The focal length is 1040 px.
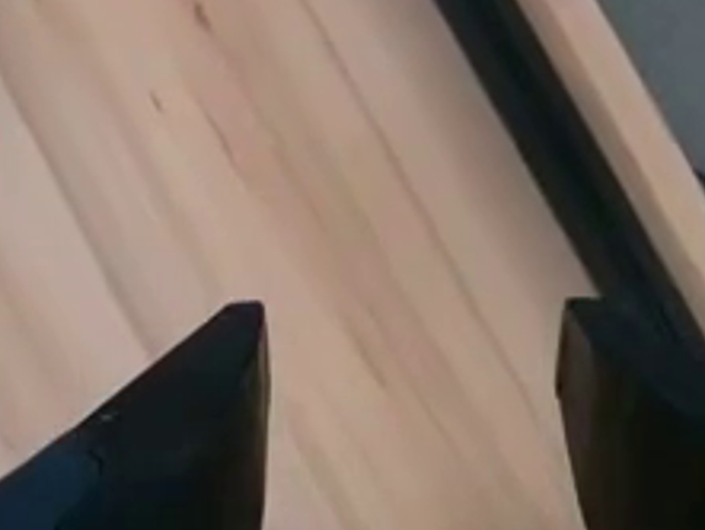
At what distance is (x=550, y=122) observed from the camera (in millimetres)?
301

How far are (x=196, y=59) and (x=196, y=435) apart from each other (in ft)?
0.852

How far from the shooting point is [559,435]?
0.324m

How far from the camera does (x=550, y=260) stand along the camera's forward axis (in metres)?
0.318

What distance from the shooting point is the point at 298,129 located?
32.0cm

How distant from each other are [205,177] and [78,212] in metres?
0.043

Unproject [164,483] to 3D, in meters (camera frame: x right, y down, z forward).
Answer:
(-0.012, 0.014, 0.068)

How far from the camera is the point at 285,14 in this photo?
31.6 centimetres

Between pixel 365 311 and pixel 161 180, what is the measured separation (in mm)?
76

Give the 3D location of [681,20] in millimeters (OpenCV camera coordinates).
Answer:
(344, -256, 1076)

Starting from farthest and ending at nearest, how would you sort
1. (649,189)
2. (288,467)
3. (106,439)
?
(288,467) > (649,189) > (106,439)

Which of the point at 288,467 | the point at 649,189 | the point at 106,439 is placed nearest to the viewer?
the point at 106,439

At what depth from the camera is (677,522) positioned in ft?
0.270

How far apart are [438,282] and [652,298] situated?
0.063 metres

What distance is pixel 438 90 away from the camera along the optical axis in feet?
1.034

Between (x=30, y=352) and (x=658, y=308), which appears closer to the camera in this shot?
(x=658, y=308)

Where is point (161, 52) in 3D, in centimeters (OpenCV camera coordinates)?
(-6.0, -6.7, 32.0)

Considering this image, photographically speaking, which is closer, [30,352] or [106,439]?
[106,439]

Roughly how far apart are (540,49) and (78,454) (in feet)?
0.820

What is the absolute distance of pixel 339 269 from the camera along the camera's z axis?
1.062ft

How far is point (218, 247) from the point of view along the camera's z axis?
326mm

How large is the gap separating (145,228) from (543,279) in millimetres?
125

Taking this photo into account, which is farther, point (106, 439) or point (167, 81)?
point (167, 81)
